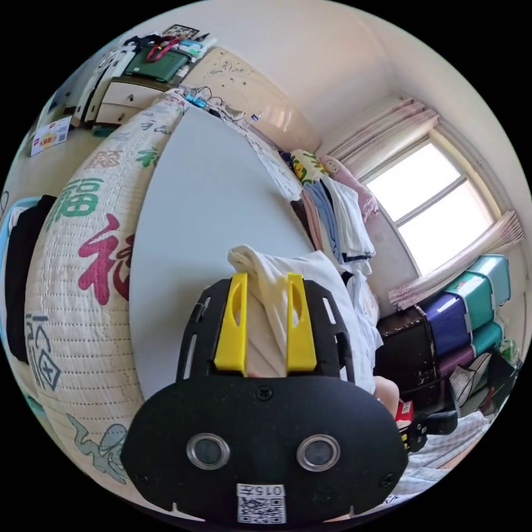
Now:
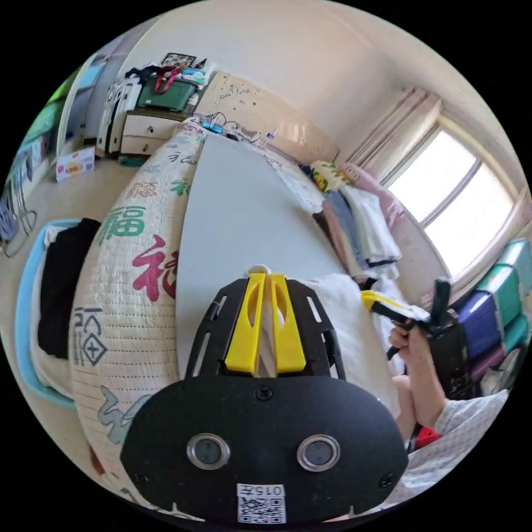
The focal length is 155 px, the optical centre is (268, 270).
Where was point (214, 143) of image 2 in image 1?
[194, 116]
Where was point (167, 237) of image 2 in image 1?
[123, 217]
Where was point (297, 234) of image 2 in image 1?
[275, 221]
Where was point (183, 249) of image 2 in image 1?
[140, 233]
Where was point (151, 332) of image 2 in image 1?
[103, 347]
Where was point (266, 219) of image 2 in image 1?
[243, 202]
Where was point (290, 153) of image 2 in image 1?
[271, 138]
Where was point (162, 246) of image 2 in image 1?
[115, 229]
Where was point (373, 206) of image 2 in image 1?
[353, 202]
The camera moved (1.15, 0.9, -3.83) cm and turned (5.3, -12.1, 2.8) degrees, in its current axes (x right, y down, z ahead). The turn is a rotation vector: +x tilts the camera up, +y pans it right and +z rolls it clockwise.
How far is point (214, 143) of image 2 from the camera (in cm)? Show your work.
In image 1: (194, 116)
Lens distortion: too large to triangulate
Depth by eye ≈ 59.1 cm
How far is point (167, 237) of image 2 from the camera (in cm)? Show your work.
In image 1: (123, 217)
Lens distortion: too large to triangulate
Depth by eye ≈ 20.3 cm
